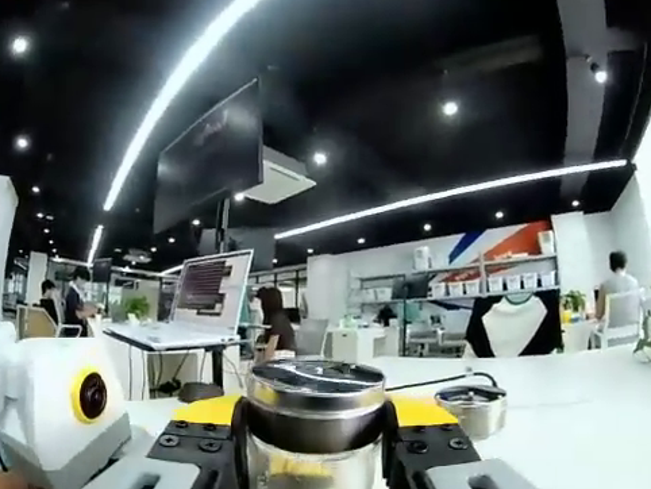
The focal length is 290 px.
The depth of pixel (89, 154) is 9.3 feet.
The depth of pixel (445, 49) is 6.2 feet.
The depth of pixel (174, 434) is 0.2 feet.
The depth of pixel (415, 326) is 15.2 feet.
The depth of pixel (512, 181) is 10.3 feet.
